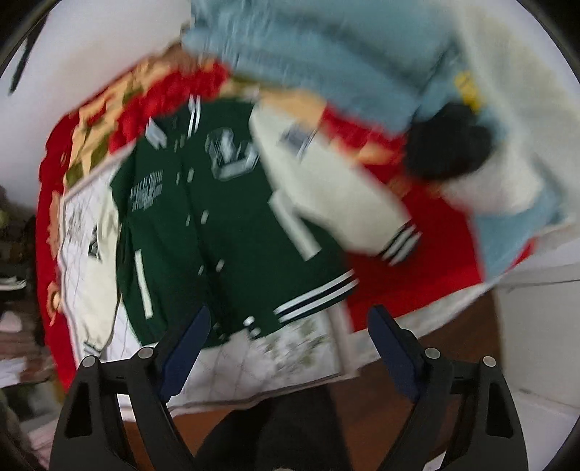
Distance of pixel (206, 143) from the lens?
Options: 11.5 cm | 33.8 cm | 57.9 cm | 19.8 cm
57.9 cm
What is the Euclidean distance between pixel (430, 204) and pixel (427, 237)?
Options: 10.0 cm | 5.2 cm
10.0 cm
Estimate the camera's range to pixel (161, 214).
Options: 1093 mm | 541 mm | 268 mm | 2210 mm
541 mm
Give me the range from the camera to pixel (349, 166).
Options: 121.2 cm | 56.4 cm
56.4 cm
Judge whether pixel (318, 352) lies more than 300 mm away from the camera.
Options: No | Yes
Yes
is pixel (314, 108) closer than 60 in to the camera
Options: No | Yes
Yes
